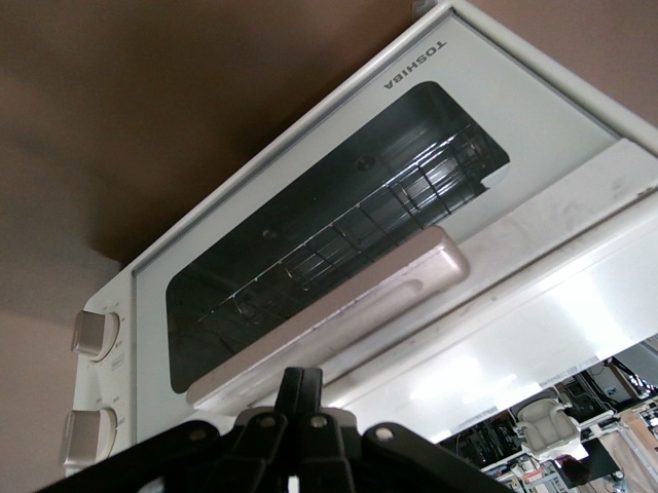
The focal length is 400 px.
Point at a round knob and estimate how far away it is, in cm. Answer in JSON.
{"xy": [95, 334], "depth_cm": 28.5}
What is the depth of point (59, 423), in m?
0.53
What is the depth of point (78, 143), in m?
0.26
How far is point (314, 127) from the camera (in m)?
0.27
